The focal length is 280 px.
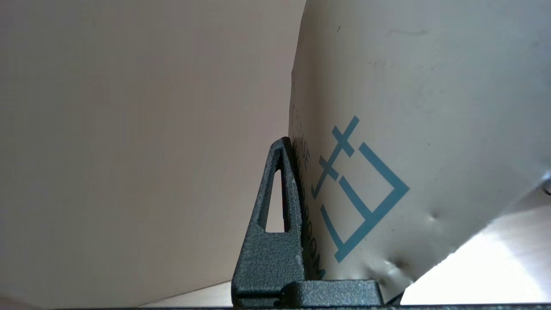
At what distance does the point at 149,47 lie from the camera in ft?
0.927

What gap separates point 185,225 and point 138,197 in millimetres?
126

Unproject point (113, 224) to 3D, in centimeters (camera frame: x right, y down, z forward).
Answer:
(-28.5, 10.8, 48.2)

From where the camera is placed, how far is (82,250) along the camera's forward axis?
20.35 inches

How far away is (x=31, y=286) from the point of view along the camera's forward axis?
1.862 feet

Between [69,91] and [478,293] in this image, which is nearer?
[69,91]

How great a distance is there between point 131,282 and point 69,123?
0.490 m

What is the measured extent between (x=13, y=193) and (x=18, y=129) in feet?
0.403

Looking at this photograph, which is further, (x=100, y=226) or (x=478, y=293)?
(x=478, y=293)

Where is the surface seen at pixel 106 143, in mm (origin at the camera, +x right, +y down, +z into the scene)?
(-220, -23, 356)

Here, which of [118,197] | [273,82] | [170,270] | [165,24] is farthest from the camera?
[170,270]

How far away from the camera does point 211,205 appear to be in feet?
1.686

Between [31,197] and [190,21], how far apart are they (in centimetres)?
34.2

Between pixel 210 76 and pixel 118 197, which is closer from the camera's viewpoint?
pixel 210 76

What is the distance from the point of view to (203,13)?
0.890 feet

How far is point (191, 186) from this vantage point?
460 millimetres

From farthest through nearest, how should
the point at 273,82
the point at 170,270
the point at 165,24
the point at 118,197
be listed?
the point at 170,270 > the point at 118,197 > the point at 273,82 > the point at 165,24

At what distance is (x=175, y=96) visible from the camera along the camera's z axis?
33.1 centimetres

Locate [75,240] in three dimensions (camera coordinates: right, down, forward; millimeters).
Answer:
(-359, 138, 489)

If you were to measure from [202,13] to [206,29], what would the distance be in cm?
1.5

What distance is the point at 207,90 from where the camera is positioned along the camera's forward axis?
33.6 centimetres

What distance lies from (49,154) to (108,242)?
0.778ft

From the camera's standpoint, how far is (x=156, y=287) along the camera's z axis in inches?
28.39
